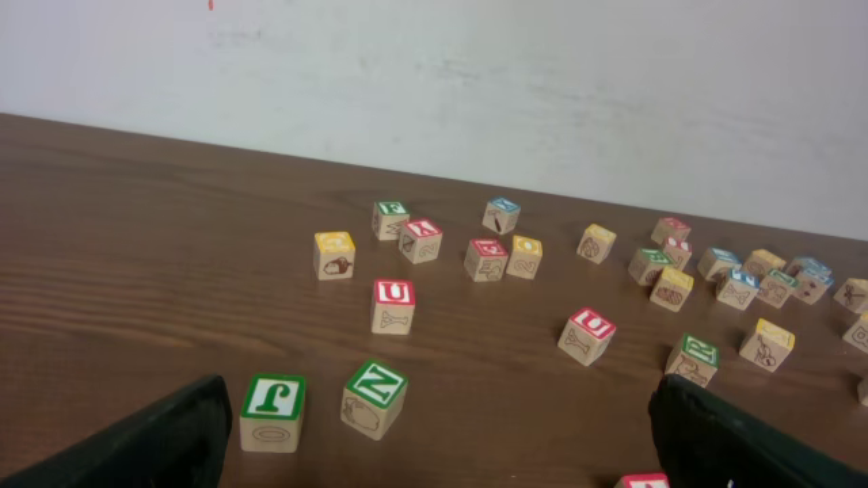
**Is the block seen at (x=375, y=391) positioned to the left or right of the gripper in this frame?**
left

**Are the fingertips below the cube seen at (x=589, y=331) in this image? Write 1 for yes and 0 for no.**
1

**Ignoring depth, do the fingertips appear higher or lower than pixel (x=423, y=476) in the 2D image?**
higher

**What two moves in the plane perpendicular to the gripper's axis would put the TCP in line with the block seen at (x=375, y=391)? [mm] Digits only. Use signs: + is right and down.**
(-36, +119)

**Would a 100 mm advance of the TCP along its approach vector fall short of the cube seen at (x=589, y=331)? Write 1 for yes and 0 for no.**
1

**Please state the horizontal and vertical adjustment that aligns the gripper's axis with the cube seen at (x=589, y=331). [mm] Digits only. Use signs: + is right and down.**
(+120, +141)

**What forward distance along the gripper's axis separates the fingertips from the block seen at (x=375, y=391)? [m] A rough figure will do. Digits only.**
0.12

